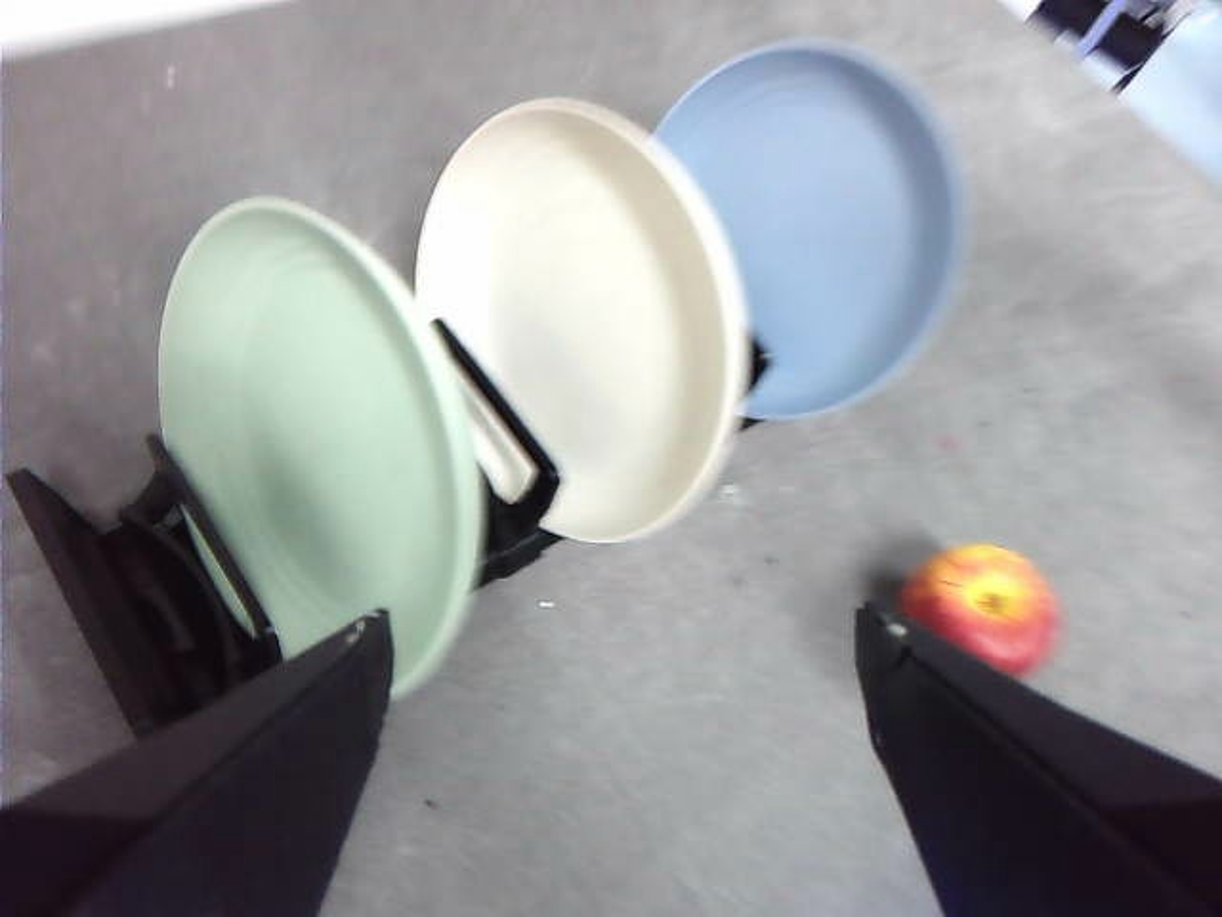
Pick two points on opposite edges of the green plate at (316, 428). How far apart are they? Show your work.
True span ≈ 19.4 cm
Opposite edges: (208, 223), (446, 648)
Apparent span = √((446 - 208)² + (648 - 223)²) = 487 px
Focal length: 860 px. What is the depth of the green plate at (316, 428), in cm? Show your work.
Distance = focal length · true span / apparent span = 860 · 19.4 / 487 = 34.3 cm
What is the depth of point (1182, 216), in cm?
73.4
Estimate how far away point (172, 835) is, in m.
0.078
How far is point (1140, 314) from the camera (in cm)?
66.0
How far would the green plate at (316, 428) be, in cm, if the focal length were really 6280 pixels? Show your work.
Distance = focal length · true span / apparent span = 6280 · 19.4 / 487 = 250.2 cm
